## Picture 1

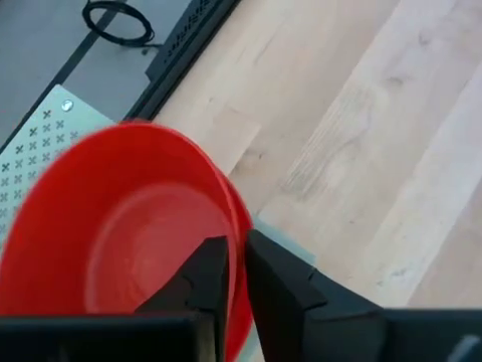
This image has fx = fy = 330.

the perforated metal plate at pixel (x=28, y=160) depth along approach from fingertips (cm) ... 12.4
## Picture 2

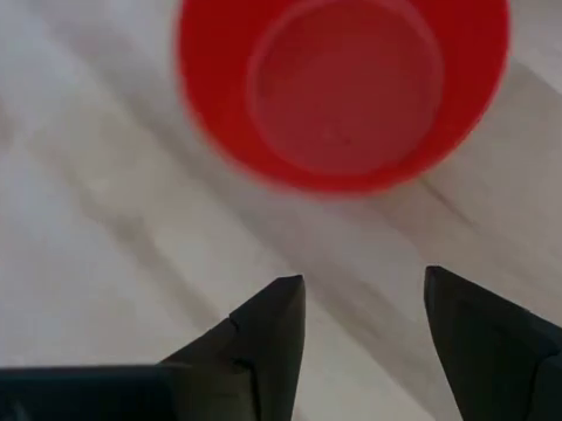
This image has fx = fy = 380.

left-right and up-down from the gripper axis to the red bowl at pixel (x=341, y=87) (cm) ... 0.3 left / 5.1 up
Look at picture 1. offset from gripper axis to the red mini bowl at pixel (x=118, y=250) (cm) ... 5.0 left / 2.9 down
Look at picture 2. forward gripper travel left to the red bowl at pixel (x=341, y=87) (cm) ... 9.3
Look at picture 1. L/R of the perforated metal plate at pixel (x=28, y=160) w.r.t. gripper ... left
